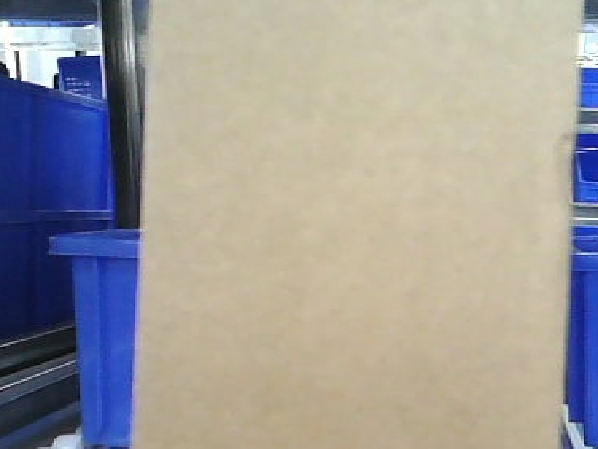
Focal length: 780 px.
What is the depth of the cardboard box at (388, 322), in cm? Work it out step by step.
Physical span: about 4.7 cm
Edges: (141, 312), (565, 330)
Apparent span = sqrt((565 - 141)^2 + (330 - 312)^2) = 424 px
Distance from the camera = focal length * physical span / apparent span = 780 * 4.7 / 424 = 8.6 cm
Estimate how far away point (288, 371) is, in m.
0.09
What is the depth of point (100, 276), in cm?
62.7
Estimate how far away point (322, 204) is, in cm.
8.5
